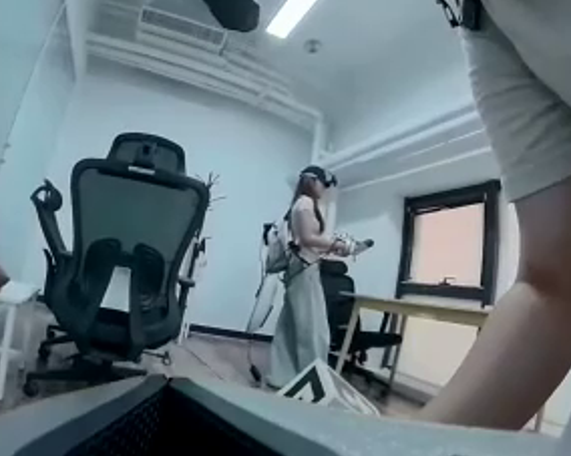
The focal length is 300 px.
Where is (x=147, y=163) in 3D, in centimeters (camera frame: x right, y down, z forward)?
(-48.7, -24.1, 100.1)

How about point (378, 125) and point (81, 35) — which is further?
point (378, 125)

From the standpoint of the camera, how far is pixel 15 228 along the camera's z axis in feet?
5.812

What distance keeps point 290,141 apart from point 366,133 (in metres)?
1.039

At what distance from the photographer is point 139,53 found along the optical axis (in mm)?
2781

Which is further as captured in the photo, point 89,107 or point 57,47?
point 89,107

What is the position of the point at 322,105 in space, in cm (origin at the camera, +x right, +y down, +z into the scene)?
(55.5, -163.0, 407.0)

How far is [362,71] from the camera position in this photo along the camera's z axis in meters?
3.721

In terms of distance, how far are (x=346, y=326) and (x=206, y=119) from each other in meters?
2.774

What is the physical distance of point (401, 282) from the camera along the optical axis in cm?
312.4

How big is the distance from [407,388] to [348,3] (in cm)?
356.3

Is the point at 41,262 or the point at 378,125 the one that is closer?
the point at 41,262

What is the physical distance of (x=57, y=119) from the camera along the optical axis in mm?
2280

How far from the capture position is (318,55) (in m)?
3.543

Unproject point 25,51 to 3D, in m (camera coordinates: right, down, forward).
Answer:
(-1.466, -1.119, 1.192)

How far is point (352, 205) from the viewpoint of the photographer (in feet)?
12.696

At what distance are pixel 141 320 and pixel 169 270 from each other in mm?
234

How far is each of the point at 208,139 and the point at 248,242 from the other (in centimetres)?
134.0

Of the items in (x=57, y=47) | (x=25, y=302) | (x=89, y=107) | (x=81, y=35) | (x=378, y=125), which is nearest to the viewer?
(x=25, y=302)

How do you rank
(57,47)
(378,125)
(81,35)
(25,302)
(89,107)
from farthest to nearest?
(378,125)
(89,107)
(81,35)
(57,47)
(25,302)

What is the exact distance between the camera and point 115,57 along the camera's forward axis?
2.758 metres

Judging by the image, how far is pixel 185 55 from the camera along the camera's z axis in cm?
298.3

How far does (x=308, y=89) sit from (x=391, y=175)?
1.600m
